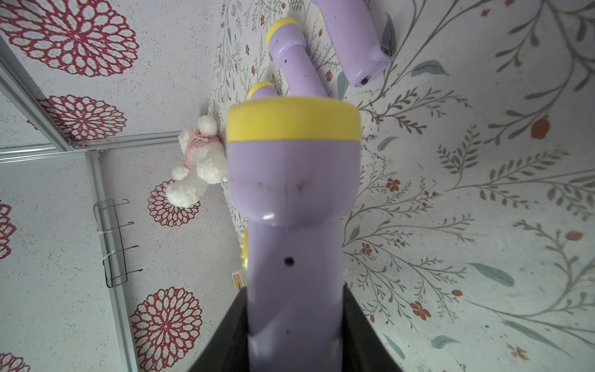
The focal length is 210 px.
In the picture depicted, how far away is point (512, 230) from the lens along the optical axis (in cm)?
14.2

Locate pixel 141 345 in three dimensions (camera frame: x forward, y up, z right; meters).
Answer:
(0.614, -0.451, -0.454)

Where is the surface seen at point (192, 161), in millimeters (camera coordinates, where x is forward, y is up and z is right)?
(606, 57, -299)

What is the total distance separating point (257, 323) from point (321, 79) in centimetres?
25.1

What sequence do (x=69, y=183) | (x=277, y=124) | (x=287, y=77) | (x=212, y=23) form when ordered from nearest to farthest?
(x=277, y=124)
(x=287, y=77)
(x=212, y=23)
(x=69, y=183)

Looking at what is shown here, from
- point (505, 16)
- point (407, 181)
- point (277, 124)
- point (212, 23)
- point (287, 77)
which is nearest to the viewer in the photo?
point (277, 124)

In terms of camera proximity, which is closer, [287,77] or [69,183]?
[287,77]

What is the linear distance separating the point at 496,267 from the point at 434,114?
11.6cm

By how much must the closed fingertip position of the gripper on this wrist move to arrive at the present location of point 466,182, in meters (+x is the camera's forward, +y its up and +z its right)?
(0.062, 0.051, 0.130)

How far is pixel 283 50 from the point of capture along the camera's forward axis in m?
0.248

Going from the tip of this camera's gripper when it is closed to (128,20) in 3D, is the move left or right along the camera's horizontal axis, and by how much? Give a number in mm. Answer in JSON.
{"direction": "left", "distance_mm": 356}

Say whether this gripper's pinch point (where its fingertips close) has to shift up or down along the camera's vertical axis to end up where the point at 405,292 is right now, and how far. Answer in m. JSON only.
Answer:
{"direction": "down", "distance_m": 0.059}

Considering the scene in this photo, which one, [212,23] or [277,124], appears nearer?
[277,124]

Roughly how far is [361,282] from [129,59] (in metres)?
0.685

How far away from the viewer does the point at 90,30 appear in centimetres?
43.2

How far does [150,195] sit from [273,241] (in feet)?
2.784

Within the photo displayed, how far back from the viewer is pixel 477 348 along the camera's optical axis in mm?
175

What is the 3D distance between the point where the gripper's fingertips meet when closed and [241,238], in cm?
67.7

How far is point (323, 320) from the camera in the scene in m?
0.071

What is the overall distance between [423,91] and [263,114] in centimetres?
16.4

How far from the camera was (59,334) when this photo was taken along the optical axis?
55.0 centimetres

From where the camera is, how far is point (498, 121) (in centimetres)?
13.6

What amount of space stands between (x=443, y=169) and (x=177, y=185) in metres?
0.570

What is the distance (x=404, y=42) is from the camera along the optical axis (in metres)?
0.173

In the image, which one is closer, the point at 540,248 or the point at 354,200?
the point at 354,200

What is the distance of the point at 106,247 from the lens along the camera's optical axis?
63.3cm

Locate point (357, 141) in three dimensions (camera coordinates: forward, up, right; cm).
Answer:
(7.0, 1.3, 2.1)
